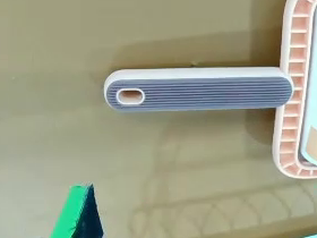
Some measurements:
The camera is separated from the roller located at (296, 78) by 23 cm.
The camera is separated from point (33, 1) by 23 cm.
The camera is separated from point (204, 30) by 25 cm.
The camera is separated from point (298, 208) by 32 cm.
